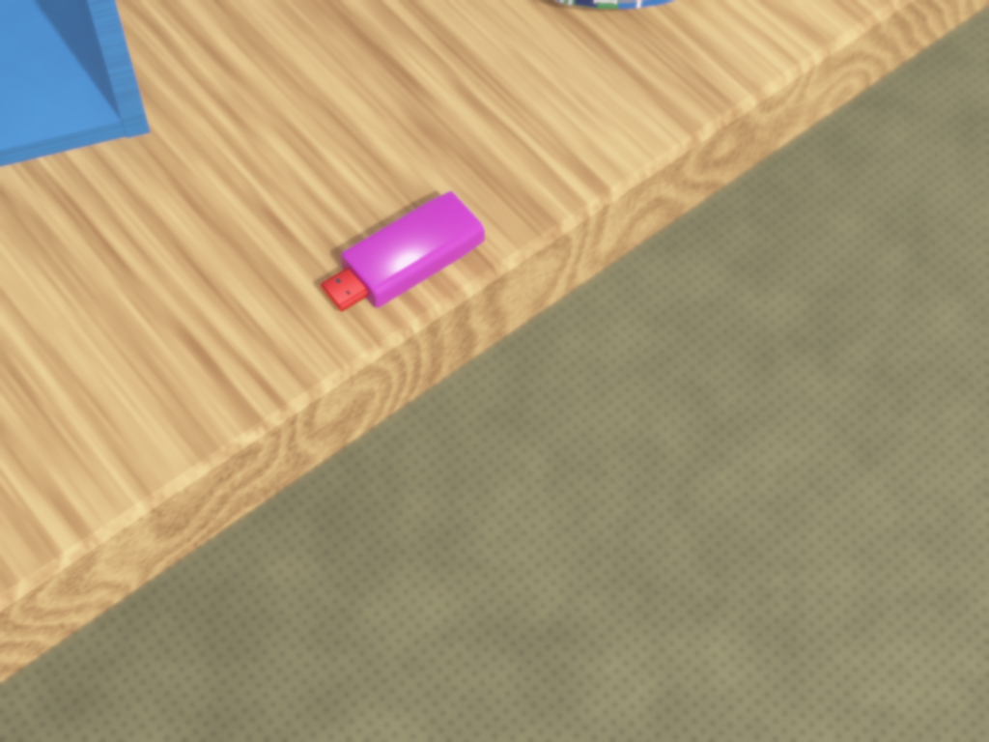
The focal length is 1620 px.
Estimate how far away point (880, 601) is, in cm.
117.3
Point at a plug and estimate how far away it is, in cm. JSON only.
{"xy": [405, 253], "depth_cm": 33.9}
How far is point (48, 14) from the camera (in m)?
0.375
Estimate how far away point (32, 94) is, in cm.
36.2
